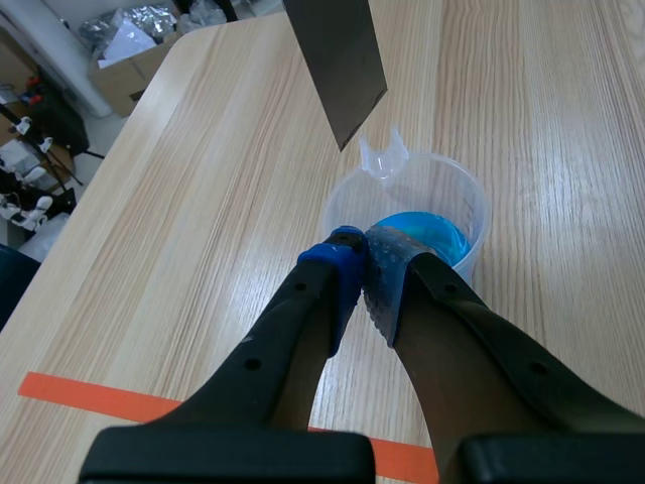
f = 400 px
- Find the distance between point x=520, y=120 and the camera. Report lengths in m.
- around 0.345 m
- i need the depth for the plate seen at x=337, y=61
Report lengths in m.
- around 0.128 m
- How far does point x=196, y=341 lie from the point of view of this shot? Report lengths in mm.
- around 317 mm
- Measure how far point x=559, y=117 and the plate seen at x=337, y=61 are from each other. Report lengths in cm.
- around 29.0 cm
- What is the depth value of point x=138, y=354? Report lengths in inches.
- around 12.8 in
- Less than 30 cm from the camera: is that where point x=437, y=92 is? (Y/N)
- N
